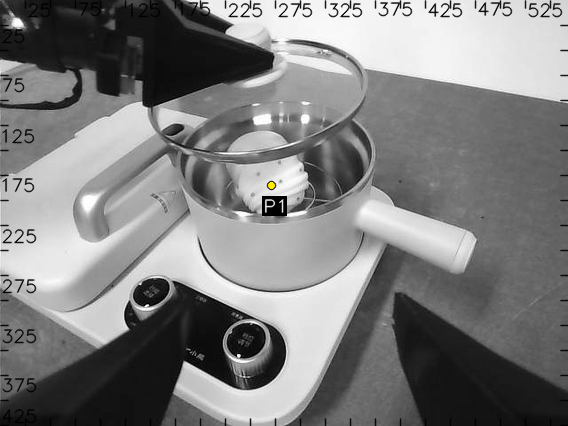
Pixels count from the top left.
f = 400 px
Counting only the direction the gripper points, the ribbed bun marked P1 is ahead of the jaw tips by 20.1 cm.
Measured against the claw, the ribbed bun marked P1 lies left.
